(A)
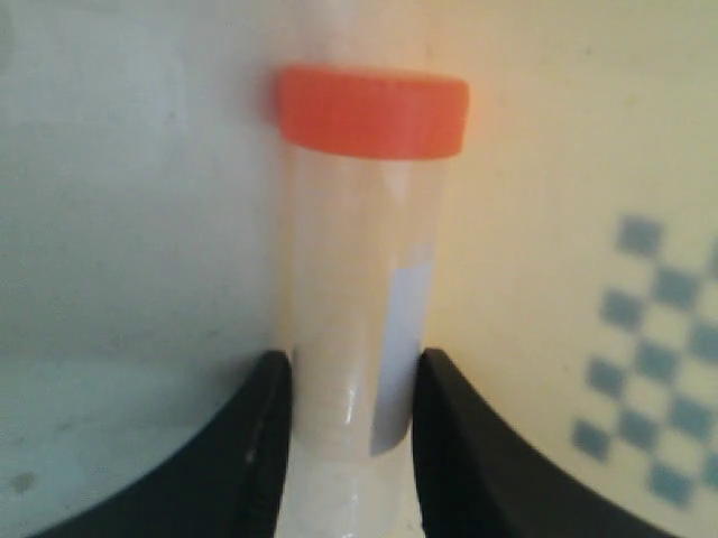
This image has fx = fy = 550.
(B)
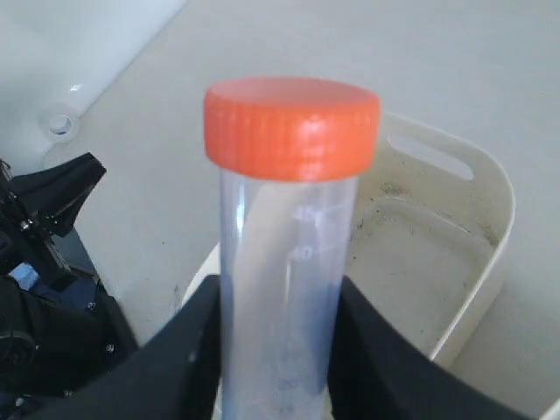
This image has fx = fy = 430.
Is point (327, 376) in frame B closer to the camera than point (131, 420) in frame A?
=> yes
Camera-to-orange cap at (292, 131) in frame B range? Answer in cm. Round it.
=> roughly 8 centimeters
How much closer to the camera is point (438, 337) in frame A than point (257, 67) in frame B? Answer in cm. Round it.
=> 53 centimeters
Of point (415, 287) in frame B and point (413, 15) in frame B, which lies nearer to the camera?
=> point (415, 287) in frame B
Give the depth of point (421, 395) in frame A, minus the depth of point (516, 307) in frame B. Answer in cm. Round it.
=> -26 centimeters
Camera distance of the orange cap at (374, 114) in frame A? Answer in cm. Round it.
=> roughly 9 centimeters
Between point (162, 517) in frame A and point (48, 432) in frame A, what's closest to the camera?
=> point (162, 517) in frame A
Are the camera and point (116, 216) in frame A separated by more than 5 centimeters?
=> yes
